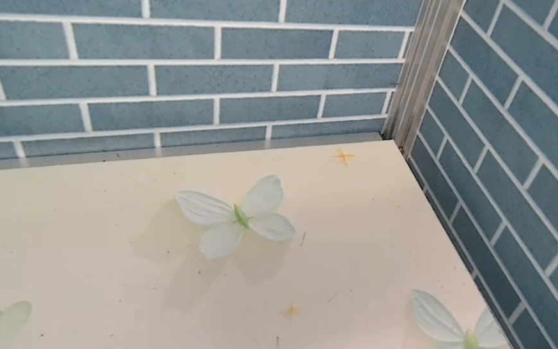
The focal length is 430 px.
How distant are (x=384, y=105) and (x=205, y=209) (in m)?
0.262

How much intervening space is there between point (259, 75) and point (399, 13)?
6.76 inches

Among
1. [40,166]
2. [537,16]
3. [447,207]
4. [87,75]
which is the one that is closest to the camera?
[537,16]

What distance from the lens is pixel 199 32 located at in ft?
1.416

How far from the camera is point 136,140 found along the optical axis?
1.649ft

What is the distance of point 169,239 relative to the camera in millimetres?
419

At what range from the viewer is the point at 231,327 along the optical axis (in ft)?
1.213

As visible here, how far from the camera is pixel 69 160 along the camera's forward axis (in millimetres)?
482

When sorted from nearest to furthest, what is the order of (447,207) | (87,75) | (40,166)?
(87,75), (40,166), (447,207)

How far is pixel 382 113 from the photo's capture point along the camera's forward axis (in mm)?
563

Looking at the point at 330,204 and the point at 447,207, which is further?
the point at 447,207

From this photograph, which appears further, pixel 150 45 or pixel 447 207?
pixel 447 207

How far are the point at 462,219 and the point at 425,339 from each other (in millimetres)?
164

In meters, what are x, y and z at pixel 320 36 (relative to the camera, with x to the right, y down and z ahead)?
(0.048, -0.142, 0.463)

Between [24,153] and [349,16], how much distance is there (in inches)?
14.03

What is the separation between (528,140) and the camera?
36.5 cm

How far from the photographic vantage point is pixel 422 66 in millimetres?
485

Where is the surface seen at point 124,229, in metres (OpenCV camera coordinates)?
(-0.133, 0.044, 0.422)

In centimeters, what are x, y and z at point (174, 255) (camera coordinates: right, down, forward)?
(-8.7, 6.5, 40.9)

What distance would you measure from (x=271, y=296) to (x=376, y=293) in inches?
3.74

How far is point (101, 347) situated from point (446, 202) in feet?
1.240

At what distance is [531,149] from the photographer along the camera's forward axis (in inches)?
14.34

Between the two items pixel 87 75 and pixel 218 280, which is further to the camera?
pixel 87 75
